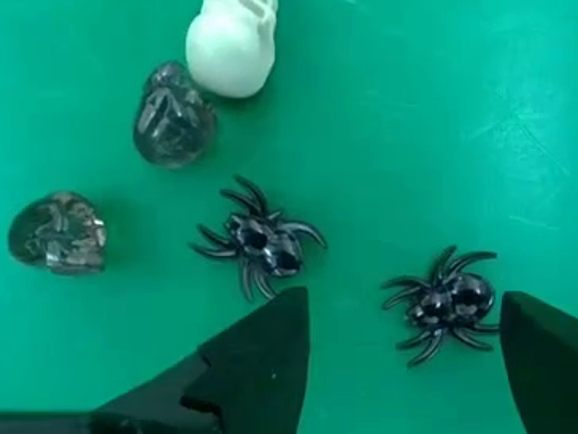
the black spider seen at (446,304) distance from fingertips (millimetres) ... 15
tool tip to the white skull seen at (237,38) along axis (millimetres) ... 21
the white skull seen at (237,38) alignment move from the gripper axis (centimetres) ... left: 3.8 / up: 5.4
